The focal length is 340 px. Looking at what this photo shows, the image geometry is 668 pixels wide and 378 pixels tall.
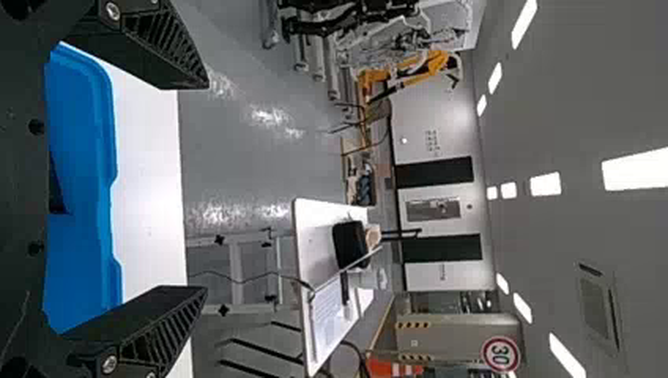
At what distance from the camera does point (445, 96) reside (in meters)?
9.040

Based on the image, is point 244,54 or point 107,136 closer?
point 107,136

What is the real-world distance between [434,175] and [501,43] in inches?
154.43

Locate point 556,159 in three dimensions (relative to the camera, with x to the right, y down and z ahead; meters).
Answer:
(2.819, -0.353, 4.288)

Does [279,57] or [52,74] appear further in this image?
[279,57]

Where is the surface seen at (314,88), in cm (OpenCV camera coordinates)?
(-22.8, -111.9, 385.9)

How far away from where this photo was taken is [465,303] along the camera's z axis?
885.2 centimetres

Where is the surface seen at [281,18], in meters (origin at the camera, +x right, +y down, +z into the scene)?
(-0.474, -1.513, 3.022)

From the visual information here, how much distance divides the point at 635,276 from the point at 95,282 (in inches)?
147.54

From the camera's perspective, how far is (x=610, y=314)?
3.247 m

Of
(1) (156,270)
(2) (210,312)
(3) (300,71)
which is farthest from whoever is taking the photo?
(3) (300,71)

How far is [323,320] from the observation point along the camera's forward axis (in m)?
1.258

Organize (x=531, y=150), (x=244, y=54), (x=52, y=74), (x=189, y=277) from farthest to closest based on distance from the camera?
1. (x=531, y=150)
2. (x=244, y=54)
3. (x=189, y=277)
4. (x=52, y=74)

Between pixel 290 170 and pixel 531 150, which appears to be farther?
pixel 531 150

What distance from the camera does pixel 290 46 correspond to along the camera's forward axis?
326.3 centimetres

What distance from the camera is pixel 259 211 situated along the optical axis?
2.431m

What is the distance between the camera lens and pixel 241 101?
2.315 meters

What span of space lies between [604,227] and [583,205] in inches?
17.42

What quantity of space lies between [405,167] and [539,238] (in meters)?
4.662

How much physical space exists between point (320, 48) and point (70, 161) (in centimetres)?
388.9

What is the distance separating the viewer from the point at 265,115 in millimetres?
2639

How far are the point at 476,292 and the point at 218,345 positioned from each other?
336.03 inches

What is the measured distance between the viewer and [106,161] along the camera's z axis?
339 millimetres
